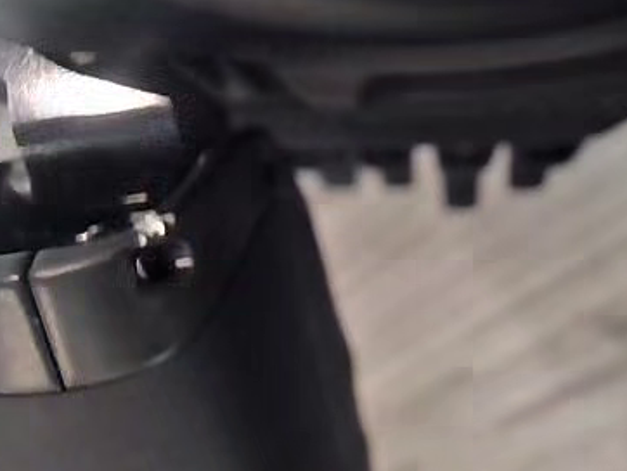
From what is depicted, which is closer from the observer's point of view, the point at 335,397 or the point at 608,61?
the point at 608,61

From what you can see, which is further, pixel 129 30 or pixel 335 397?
pixel 335 397

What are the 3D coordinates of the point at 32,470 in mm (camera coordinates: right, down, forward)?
(-31, 27, 63)

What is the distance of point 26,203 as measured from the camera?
0.064m

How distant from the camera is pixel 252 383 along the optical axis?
6.2 centimetres

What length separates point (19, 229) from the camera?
2.52 inches

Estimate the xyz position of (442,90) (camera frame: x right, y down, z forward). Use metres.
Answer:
(0.015, -0.017, 0.061)

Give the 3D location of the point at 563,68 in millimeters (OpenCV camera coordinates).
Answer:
(27, -18, 54)

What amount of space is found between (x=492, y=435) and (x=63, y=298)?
2.759 ft

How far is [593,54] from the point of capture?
0.171 ft

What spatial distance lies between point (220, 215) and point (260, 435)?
0.086ft

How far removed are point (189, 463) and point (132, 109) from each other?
0.039 meters

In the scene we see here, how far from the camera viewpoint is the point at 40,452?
0.061 meters

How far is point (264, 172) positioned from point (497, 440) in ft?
2.732

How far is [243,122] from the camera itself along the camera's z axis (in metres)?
0.065

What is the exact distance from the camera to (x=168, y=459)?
0.059 meters

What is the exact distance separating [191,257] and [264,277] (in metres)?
0.010

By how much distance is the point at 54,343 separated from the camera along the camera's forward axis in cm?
5.6

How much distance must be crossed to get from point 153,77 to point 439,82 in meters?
0.031

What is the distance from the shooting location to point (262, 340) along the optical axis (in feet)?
0.207
